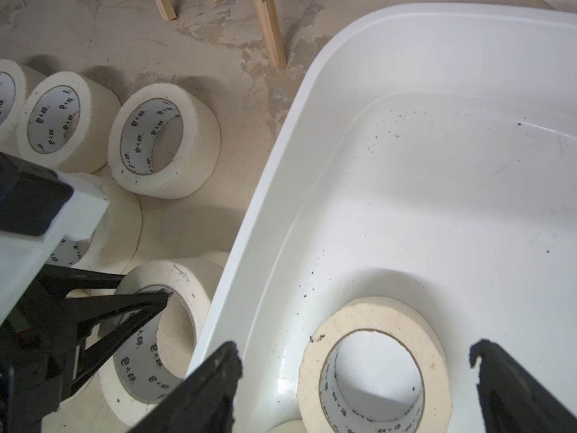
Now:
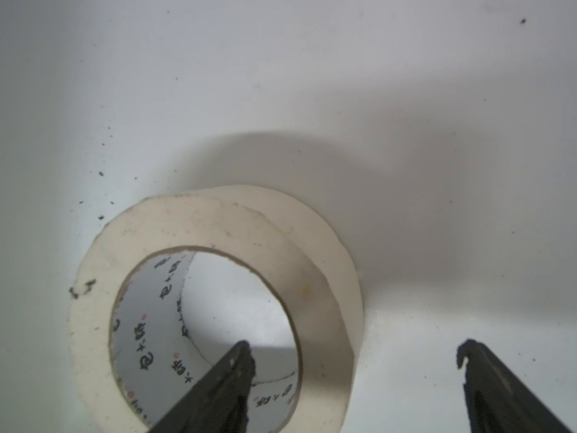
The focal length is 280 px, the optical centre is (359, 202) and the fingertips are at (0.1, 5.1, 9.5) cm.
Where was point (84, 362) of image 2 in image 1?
[305, 377]
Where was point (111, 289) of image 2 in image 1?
[331, 341]
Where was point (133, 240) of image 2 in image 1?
[350, 320]
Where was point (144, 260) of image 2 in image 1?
[353, 331]
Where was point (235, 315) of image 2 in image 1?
[367, 372]
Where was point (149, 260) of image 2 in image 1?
[354, 333]
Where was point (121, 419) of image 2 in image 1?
[315, 416]
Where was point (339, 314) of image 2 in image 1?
[446, 383]
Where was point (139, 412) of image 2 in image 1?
[326, 414]
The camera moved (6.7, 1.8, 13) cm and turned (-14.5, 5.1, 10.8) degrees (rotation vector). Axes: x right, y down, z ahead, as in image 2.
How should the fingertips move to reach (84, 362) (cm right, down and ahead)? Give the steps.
Same point in image 1: (305, 377)
Lens distortion: small
Without the rotation = (305, 377) rotated by (14.5, -5.1, -10.8) degrees = (311, 301)
Parallax in x = 311 - 84 = 227 px
Pixels from centre = 311 - 359 = -48 px
Depth = (focal length * move right - pixels from centre * move ahead) / parallax = (280 * 6.7 - (-48) * 13) / 227 = (1876 - (-624)) / 227 = 2500 / 227 = 11.0 cm
Right of the camera: about -10.9 cm
Down from the camera: about 5.9 cm
From the fingertips = (right, down, depth) - fingertips = (-10.9, 5.9, 11.0) - (0.1, 5.1, 9.5) = (-11.0, 0.8, 1.5) cm
Would closing now pinch that exact spot? no
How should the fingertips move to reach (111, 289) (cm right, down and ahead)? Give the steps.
Same point in image 1: (331, 341)
Lens distortion: small
Without the rotation = (331, 341) rotated by (14.5, -5.1, -10.8) degrees = (327, 267)
Parallax in x = 327 - 111 = 216 px
Pixels from centre = 327 - 359 = -32 px
Depth = (focal length * move right - pixels from centre * move ahead) / parallax = (280 * 6.7 - (-32) * 13) / 216 = (1876 - (-416)) / 216 = 2292 / 216 = 10.6 cm
Right of the camera: about -9.4 cm
Down from the camera: about 3.1 cm
From the fingertips = (right, down, depth) - fingertips = (-9.4, 3.1, 10.6) - (0.1, 5.1, 9.5) = (-9.5, -2.0, 1.1) cm
Would closing now pinch that exact spot? no
